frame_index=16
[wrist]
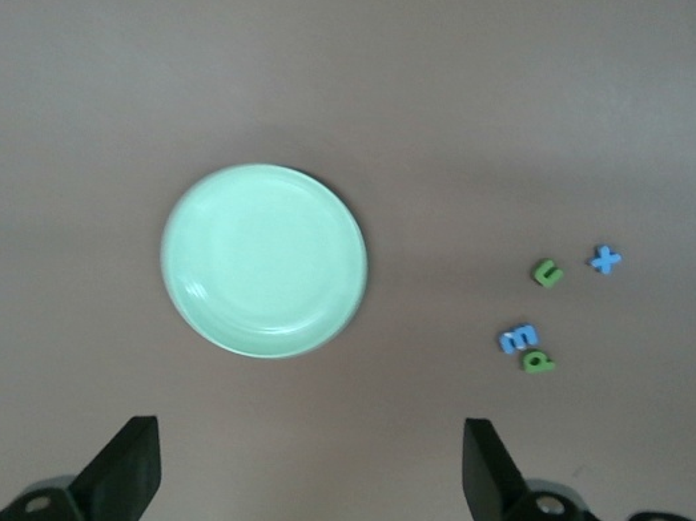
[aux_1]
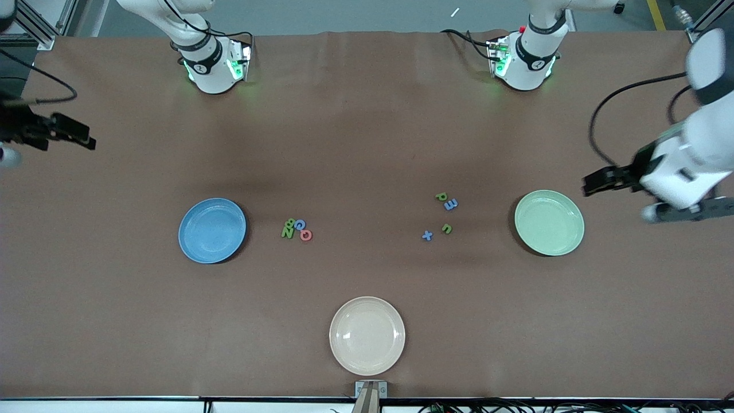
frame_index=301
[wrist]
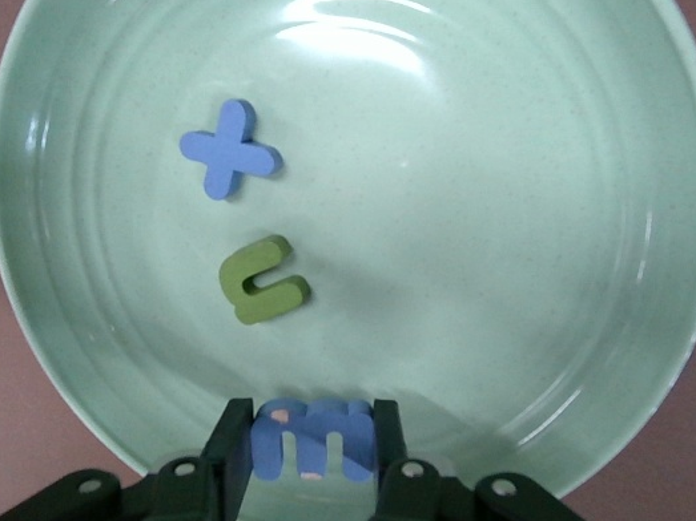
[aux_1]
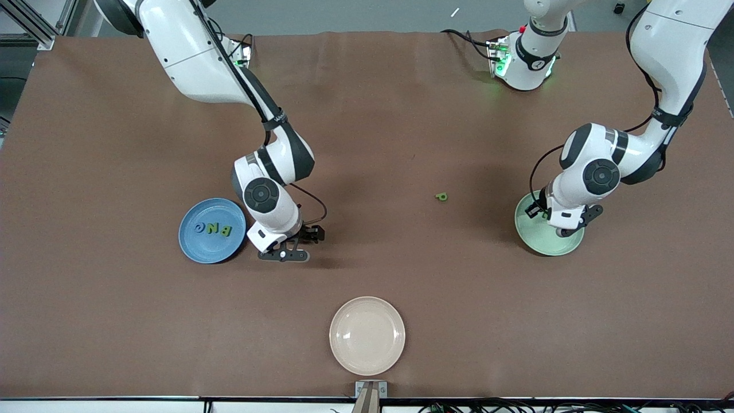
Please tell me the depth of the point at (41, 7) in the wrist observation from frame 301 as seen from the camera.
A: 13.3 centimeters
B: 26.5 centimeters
A
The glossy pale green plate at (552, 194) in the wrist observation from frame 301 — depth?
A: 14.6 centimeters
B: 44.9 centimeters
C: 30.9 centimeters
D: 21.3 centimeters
A
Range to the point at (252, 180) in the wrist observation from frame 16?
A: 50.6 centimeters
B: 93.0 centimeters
A
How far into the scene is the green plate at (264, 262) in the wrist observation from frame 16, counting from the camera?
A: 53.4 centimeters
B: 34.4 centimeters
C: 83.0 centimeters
A
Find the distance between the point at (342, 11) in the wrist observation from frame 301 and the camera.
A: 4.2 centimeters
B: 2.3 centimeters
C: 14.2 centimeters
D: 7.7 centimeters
C
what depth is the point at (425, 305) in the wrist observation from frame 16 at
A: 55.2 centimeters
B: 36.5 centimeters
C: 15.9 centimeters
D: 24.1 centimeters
A
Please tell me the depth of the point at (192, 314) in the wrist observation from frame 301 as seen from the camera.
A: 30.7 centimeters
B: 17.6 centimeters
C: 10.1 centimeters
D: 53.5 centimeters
B
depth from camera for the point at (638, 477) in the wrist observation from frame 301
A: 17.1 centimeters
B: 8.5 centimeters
A
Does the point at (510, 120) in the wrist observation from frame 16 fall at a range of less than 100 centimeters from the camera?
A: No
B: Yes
B
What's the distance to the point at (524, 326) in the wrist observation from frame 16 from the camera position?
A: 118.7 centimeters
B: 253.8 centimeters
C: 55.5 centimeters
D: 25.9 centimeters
C
